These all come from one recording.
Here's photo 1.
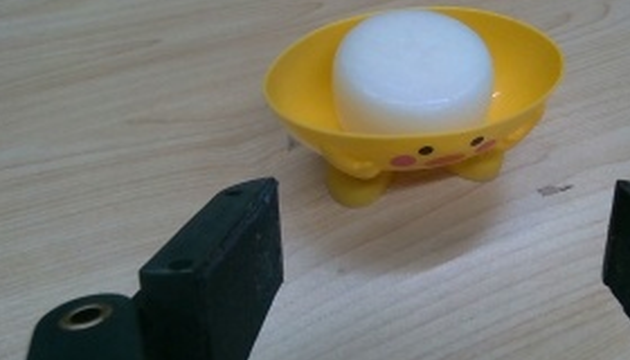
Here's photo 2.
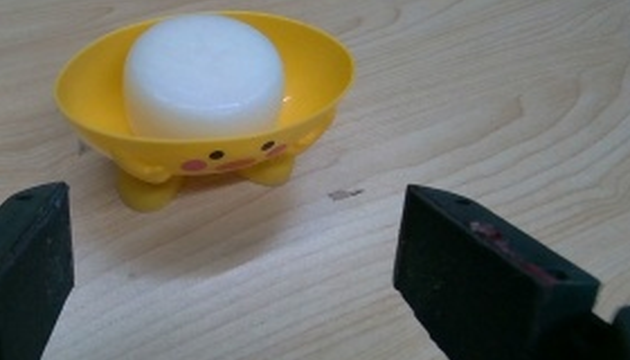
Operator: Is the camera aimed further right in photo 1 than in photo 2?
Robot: No.
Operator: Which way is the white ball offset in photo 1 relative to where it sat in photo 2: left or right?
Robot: Right.
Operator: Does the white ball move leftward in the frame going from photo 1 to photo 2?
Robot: Yes.
